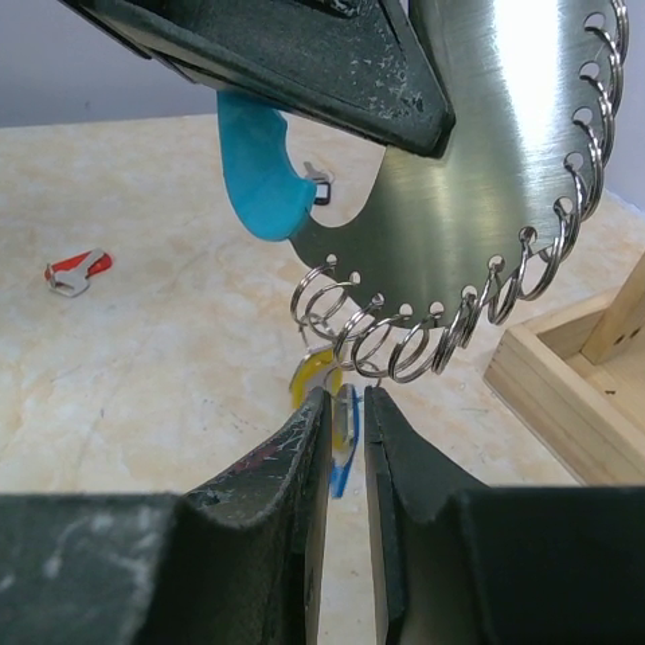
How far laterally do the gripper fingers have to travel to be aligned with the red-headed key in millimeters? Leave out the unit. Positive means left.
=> +210
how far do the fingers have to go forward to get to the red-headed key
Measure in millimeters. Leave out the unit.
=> 201
